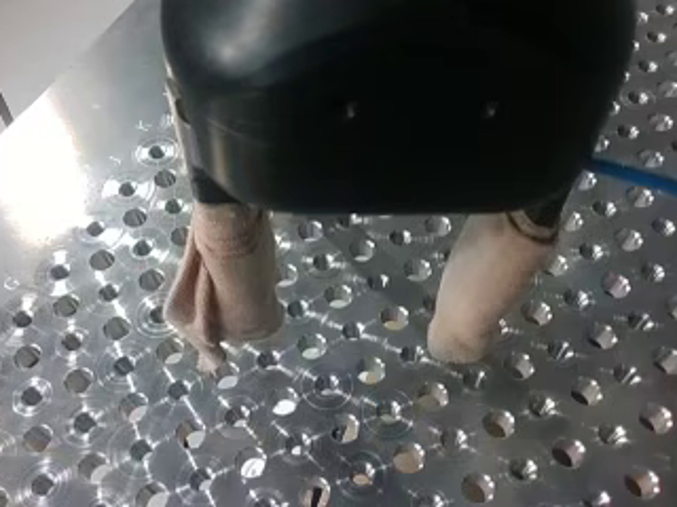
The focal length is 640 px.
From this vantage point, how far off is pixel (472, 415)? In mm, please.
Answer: 187
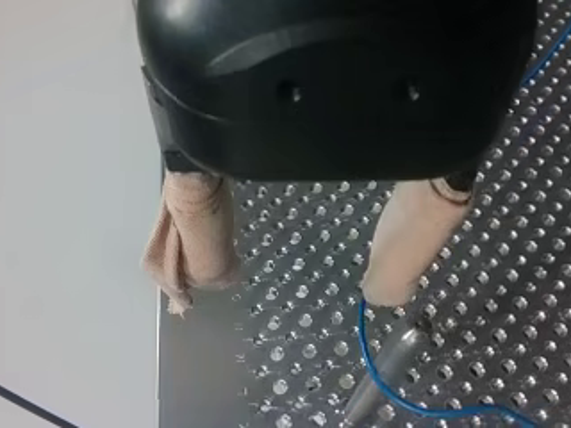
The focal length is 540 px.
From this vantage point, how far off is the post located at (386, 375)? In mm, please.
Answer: 215
